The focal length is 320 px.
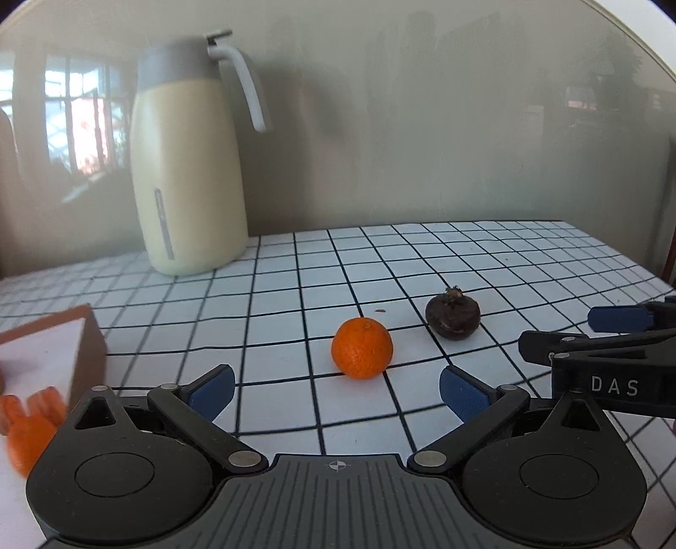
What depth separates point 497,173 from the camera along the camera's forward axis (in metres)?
0.48

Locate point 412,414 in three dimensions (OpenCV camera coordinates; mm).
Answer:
(44, 72, 174)

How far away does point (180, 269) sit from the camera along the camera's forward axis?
12.88 inches

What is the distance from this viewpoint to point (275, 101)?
0.39 m

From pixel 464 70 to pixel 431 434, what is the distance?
518 mm

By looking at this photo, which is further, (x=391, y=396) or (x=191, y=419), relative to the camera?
(x=391, y=396)

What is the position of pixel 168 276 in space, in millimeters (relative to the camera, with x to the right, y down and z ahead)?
(-202, -19, 341)

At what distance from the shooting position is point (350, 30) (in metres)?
0.34

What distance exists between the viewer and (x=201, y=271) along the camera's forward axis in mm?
338

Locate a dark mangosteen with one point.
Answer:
[453,316]

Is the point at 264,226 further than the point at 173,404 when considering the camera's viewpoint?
Yes

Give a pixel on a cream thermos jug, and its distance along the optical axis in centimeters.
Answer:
(188, 169), 28.5 centimeters

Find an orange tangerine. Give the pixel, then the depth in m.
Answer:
[362, 347], 0.188 m

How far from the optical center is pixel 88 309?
19.8 cm

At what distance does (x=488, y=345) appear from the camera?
22.3 cm

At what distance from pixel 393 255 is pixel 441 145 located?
0.23m

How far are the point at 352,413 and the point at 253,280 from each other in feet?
0.65

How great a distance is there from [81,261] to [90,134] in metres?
0.23

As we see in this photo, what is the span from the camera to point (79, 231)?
411mm

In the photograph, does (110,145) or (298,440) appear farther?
(110,145)

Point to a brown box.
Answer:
[55, 359]
